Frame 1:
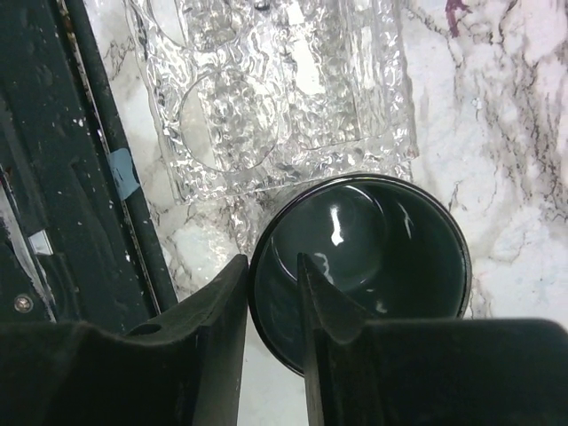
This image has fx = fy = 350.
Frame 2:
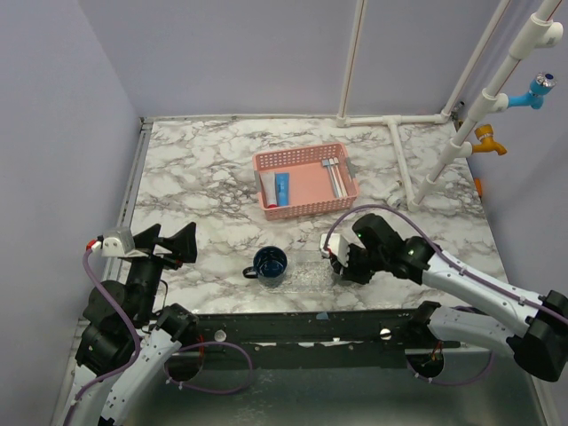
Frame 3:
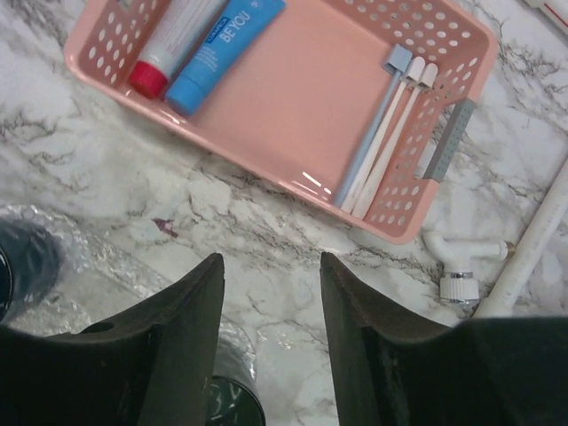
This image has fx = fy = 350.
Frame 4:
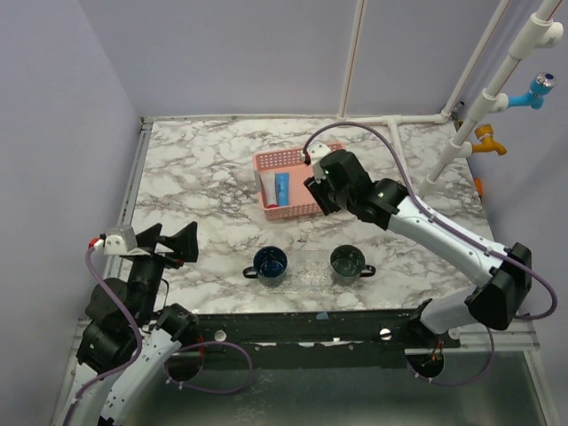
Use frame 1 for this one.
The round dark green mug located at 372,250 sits 7.7 in from the camera.
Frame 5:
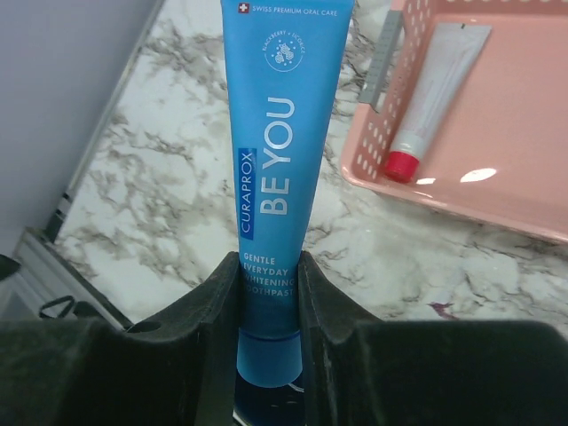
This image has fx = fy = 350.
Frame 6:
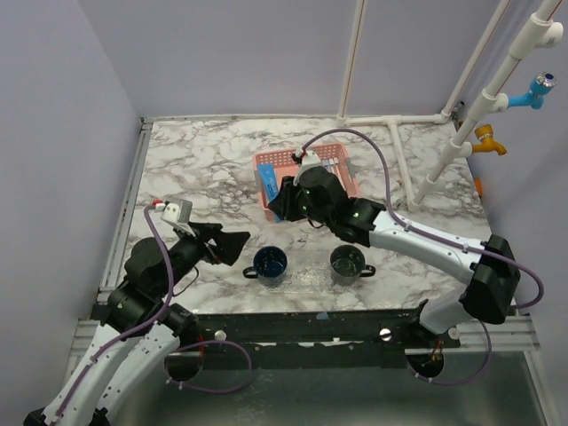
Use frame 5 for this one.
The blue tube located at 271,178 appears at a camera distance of 4.6 in.
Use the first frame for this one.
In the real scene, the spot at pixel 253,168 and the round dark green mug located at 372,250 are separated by 3.4 in, point to point.
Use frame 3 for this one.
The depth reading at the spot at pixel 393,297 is 15.1 in.
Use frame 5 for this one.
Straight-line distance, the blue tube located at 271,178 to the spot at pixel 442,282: 9.8 in.
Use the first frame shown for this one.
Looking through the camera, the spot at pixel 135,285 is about 9.1 in away.
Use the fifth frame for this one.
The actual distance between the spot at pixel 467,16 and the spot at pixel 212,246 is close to 14.0 in.
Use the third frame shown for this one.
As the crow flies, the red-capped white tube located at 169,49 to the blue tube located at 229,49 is 2.0 in.
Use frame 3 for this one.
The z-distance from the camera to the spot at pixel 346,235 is 14.5 in.
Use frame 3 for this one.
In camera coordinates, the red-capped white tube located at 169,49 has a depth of 11.6 in.
